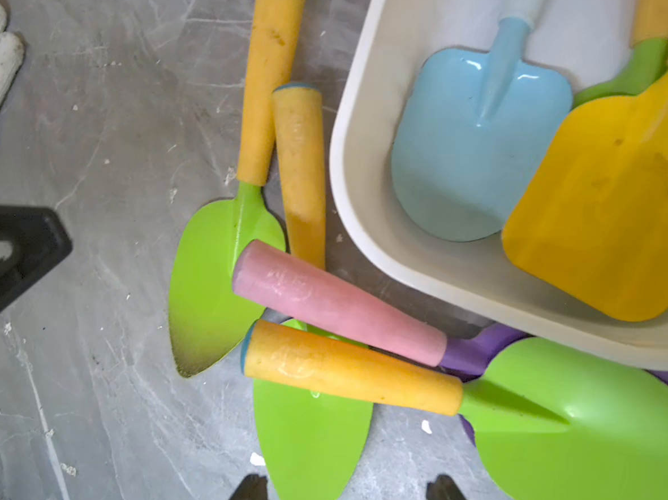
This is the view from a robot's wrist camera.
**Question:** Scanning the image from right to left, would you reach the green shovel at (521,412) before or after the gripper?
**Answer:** before

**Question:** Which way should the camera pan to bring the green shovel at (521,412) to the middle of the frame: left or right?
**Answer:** right

